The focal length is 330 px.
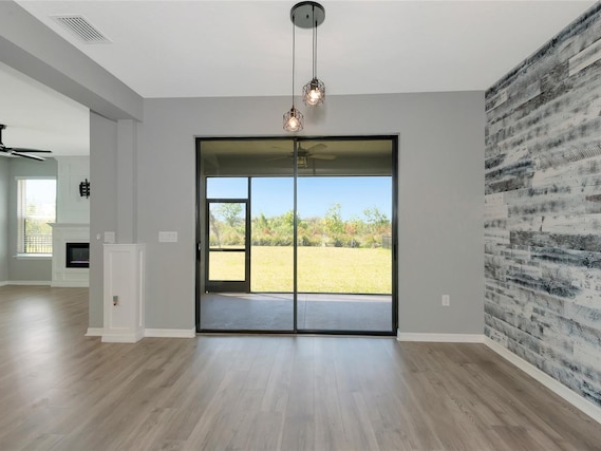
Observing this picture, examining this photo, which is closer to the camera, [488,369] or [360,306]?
[488,369]

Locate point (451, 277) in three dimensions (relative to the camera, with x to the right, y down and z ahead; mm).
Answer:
(1707, 585, 3731)

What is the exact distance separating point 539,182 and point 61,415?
13.3ft

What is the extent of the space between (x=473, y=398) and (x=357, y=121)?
9.54 ft

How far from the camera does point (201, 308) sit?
406 cm

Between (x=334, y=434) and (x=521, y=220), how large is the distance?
2490 mm

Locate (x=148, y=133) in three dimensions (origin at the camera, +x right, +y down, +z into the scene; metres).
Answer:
(-1.82, -1.10, 3.92)

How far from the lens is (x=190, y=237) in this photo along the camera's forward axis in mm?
3888

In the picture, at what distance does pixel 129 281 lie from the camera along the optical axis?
371 cm

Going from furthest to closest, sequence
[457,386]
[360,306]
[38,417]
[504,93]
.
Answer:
[360,306], [504,93], [457,386], [38,417]

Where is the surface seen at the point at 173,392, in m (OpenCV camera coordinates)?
(-0.98, 1.29, 2.55)

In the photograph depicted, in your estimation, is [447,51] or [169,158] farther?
[169,158]

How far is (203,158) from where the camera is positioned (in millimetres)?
4088

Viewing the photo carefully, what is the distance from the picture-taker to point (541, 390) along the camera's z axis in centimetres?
262

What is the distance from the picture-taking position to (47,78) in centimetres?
274

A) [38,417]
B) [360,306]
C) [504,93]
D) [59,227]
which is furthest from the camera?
[59,227]

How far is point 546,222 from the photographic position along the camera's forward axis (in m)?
2.73

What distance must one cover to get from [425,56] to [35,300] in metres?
7.00

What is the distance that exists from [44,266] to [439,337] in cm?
807

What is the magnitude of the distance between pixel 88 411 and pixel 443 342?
3384 mm

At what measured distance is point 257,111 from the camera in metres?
3.87

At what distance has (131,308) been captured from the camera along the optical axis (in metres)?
3.70

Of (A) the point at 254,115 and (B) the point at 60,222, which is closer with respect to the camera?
(A) the point at 254,115
